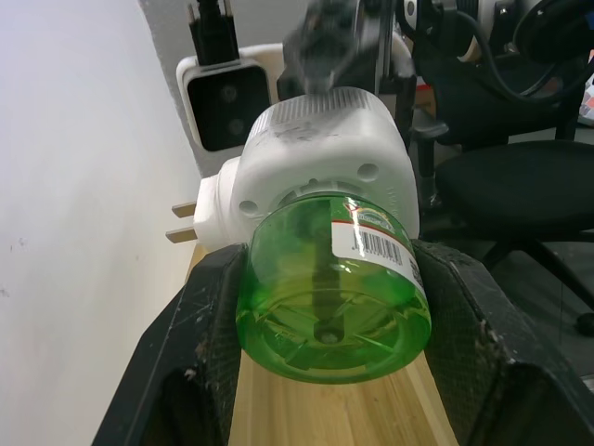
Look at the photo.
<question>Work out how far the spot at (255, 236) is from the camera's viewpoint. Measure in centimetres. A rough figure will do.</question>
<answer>9 centimetres</answer>
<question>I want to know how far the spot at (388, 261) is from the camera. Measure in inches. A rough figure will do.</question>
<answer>3 inches</answer>
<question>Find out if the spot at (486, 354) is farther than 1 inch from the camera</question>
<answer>yes</answer>
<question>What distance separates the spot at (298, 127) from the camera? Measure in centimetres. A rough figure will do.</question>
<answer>10 centimetres</answer>
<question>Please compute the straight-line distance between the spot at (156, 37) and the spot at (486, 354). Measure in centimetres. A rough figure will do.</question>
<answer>50 centimetres</answer>
